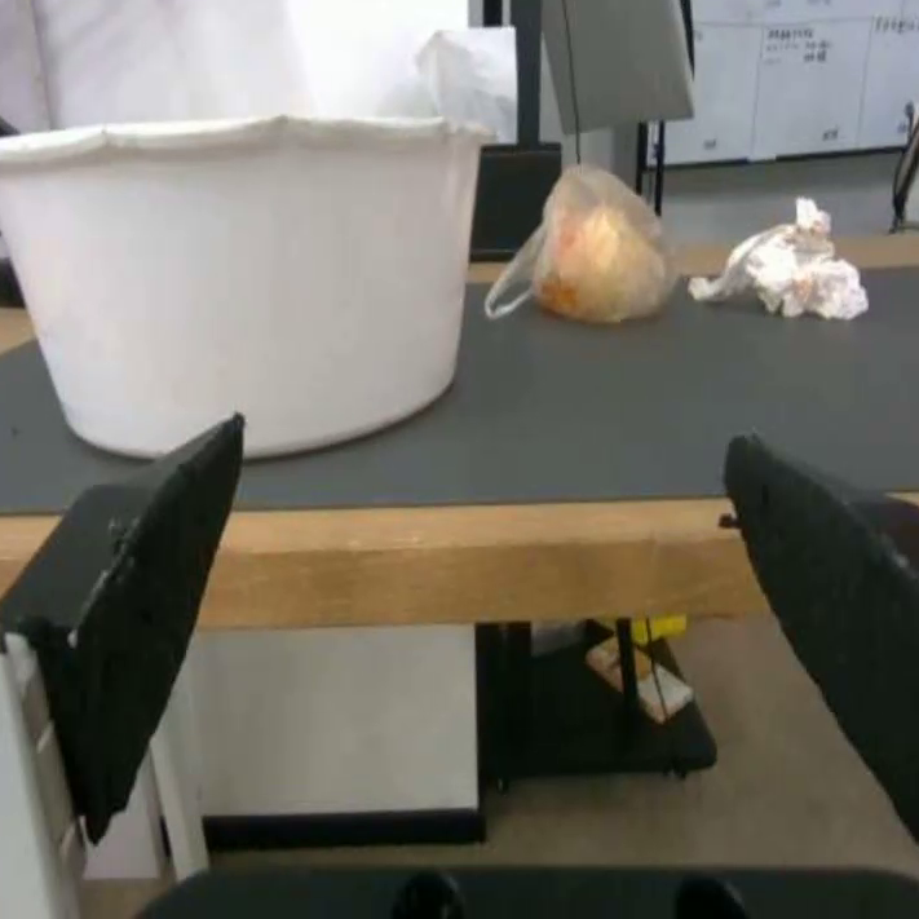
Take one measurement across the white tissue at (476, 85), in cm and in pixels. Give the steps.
True size ≈ 9.9 cm
Edge pixels: (427, 85), (516, 85)
Size in the image = 516 - 427 = 89 px
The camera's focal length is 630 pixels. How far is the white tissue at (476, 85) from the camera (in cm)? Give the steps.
Depth = focal length × true size / size in the image = 630 × 9.9 / 89 = 70.1 cm
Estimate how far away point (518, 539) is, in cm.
19.4
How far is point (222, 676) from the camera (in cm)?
103.0
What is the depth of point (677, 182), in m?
2.908
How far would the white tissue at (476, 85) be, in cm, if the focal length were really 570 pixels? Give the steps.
Depth = focal length × true size / size in the image = 570 × 9.9 / 89 = 63.4 cm
